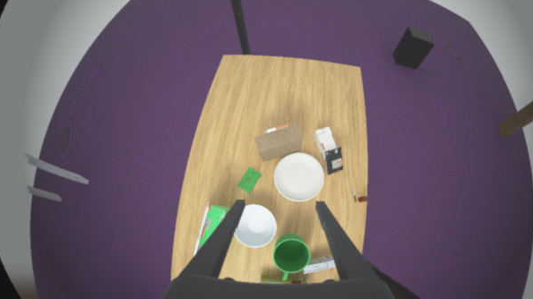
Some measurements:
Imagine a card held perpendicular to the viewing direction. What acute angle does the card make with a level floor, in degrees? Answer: 19
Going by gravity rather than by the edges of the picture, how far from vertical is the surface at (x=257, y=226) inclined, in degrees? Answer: 89
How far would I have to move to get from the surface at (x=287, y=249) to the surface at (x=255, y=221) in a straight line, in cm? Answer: 12.1
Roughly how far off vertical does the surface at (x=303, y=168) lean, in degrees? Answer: 90
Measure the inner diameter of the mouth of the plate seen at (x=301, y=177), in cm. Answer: 13.9
